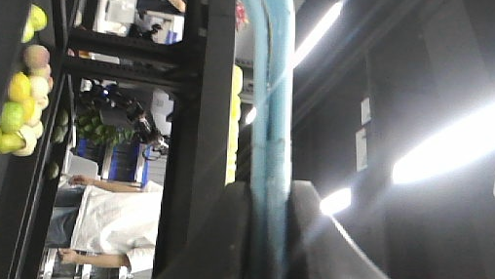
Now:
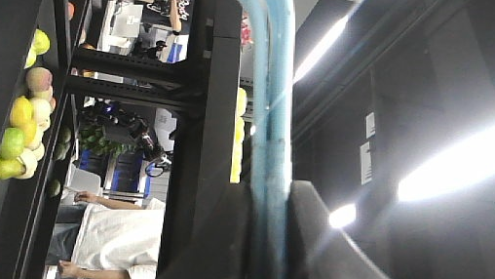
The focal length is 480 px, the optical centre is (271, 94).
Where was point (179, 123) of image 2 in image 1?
[176, 105]
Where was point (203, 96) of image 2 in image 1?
[199, 76]
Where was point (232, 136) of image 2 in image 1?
[228, 112]
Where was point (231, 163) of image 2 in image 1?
[227, 143]
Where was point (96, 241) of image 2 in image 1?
[95, 224]
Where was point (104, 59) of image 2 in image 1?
[100, 40]
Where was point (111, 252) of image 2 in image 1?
[110, 235]
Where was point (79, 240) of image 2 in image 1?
[78, 223]
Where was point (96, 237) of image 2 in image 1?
[95, 220]
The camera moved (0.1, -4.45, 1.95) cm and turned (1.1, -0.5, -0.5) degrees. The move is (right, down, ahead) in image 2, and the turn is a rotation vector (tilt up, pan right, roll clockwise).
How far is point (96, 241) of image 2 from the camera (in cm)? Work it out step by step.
Match in image 1: (95, 224)
Lens distortion: small
Corrected for the turn = (95, 224) rotated by (-1.1, 0.5, 0.5) degrees = (98, 232)
Shift in y = 232 - 241 = -9 px, too small to triangulate
Depth ≈ 258.7 cm
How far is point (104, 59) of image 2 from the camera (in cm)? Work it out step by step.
Match in image 1: (100, 40)
Lens distortion: small
Corrected for the turn = (100, 40) rotated by (-1.1, 0.5, 0.5) degrees = (105, 48)
Shift in y = 48 - 59 = -11 px
Pixels from centre = 48 - 94 = -46 px
Depth = (focal length · move down - pixels from centre · move ahead) / shift = (480 · (-4.45) - (-46) · 1.95) / (-11) = (-2136 - (-89.7)) / (-11) = -2046.3 / (-11) = 186.0 cm
